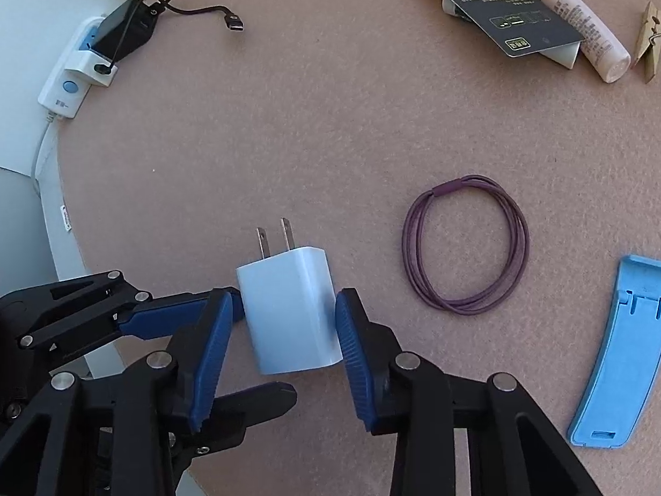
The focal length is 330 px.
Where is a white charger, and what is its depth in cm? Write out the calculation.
Pixel: (287, 291)
Edge pixels: (243, 305), (332, 286)
Apparent size = sqrt((332 - 243)**2 + (305 - 286)**2) = 91 px
Actual size ~ 3.6 cm
Depth = focal length * actual size / apparent size = 330 * 3.6 / 91 = 13.1 cm
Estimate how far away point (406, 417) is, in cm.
6.3
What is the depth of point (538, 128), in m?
0.10
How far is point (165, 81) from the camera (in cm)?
23.6
